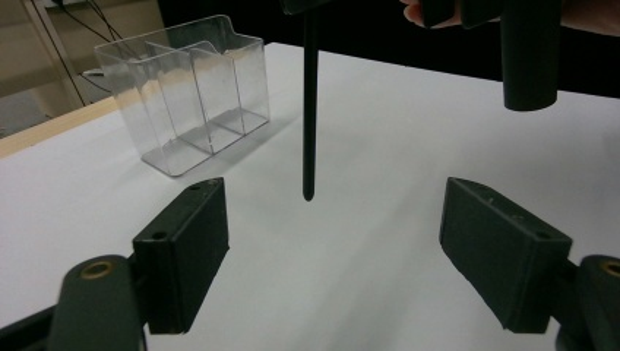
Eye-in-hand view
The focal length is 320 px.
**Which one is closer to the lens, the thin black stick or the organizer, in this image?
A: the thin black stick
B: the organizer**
A: the thin black stick

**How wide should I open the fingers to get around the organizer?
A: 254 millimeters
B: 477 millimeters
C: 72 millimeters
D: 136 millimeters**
D: 136 millimeters

